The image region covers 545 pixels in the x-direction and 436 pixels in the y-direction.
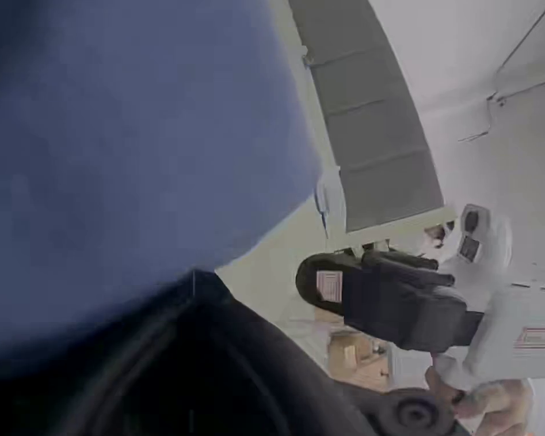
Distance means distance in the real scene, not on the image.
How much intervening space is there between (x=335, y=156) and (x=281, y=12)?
1.441 ft

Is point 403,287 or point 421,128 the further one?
point 421,128

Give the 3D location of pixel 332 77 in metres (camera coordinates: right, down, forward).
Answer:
(0.187, -0.392, 0.881)

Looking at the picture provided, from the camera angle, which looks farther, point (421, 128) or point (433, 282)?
point (421, 128)

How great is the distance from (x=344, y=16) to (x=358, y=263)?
0.929 meters

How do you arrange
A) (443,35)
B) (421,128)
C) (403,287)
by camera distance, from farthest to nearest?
(443,35) > (421,128) > (403,287)

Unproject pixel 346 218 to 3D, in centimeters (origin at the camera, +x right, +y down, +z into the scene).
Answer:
(19.9, 0.7, 88.3)

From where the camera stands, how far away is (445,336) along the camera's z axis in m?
0.182

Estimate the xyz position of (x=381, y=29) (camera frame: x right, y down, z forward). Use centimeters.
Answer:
(36.0, -53.9, 85.6)

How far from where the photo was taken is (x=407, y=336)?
0.616 feet

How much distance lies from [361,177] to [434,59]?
2.571 m

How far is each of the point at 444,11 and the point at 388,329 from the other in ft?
8.190

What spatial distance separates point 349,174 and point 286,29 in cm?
43.2

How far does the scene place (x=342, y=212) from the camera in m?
0.860

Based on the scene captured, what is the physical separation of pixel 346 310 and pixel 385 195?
0.708 metres

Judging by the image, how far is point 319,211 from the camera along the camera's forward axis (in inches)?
26.35

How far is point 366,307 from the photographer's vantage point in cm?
20.4

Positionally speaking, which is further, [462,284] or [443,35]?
[443,35]

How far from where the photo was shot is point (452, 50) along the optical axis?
2521mm

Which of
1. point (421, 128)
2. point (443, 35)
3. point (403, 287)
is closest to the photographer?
point (403, 287)

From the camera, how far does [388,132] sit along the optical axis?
2.820 ft

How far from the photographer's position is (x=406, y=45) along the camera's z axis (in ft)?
7.410

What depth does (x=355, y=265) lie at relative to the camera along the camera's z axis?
0.697ft
